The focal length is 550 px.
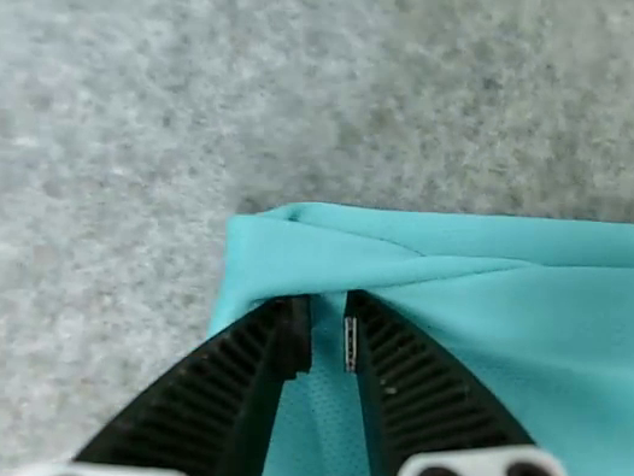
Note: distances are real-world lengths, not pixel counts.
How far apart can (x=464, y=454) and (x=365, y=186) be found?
6.1 centimetres

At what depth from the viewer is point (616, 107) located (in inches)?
4.75

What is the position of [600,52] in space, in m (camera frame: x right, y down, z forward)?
(0.062, -0.041, 0.118)

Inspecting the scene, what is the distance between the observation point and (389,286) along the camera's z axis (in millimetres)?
125

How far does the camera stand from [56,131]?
11.5cm

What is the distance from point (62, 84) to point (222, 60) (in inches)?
1.30

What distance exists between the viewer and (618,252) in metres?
0.126

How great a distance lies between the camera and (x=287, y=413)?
0.423 ft

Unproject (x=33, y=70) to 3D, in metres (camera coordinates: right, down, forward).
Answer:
(-0.058, -0.034, 0.112)

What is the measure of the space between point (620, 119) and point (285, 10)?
0.256 feet

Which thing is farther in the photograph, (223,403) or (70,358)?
(70,358)

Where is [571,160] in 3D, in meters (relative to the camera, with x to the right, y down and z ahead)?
(0.058, -0.017, 0.123)

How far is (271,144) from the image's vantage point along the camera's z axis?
0.118 metres

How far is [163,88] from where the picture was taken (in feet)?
0.374

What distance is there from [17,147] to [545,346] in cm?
12.4

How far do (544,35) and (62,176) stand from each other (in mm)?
107

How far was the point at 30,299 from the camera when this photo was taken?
0.122m

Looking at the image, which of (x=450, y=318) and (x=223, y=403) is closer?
(x=223, y=403)

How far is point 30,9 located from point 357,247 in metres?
0.083

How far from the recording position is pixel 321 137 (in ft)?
0.388
